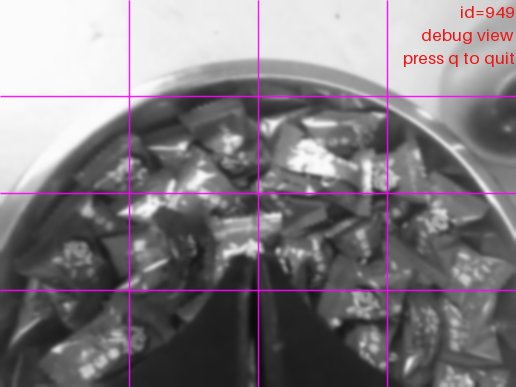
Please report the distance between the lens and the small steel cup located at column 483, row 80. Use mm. 170mm
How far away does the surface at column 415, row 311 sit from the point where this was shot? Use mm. 177mm
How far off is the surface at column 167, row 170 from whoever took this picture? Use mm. 172mm
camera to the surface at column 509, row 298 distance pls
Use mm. 177mm
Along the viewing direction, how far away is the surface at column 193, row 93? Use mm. 164mm
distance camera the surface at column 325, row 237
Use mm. 181mm
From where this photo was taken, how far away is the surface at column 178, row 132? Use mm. 173mm
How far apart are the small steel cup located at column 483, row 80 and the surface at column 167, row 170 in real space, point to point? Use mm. 140mm
